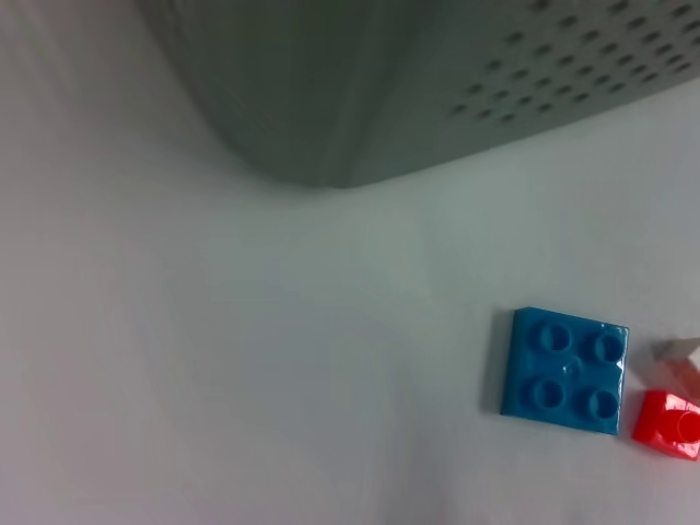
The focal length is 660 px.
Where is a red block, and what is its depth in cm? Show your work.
Location: (667, 427)
Edges: (663, 451), (681, 399)
Size in pixels = sqrt((681 - 663)^2 + (451 - 399)^2) = 55 px
Physical size ≈ 1.6 cm
Distance = focal length * physical size / size in pixels = 660 * 1.6 / 55 = 19.2 cm
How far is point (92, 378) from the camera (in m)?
0.18
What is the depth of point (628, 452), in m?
0.20
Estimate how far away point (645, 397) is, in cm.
19.9
